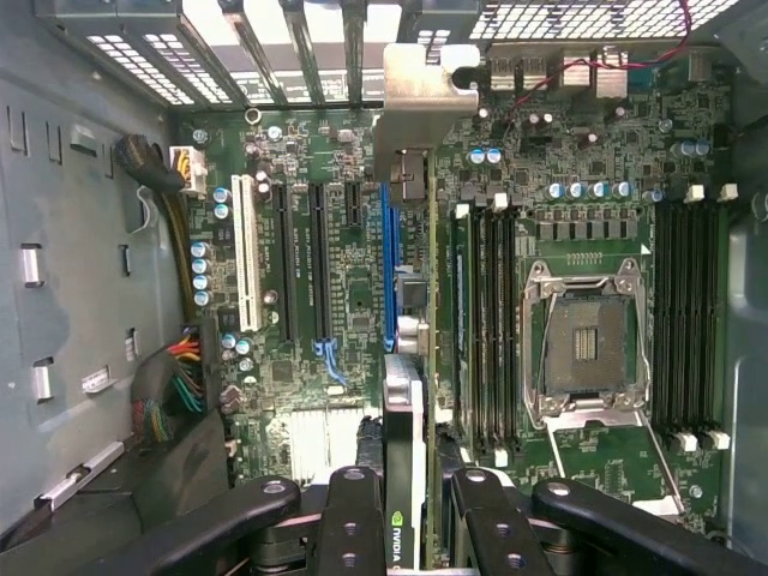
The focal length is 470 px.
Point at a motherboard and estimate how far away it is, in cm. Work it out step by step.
Position in the image: (580, 222)
Opposite edges: (219, 333), (723, 299)
Apparent size = √((723 - 219)² + (333 - 299)²) = 505 px
Real size ≈ 30.2 cm
Distance = focal length × real size / apparent size = 470 × 30.2 / 505 = 28.1 cm
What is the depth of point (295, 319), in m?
0.27
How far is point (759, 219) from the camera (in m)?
0.27
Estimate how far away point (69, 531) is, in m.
0.14
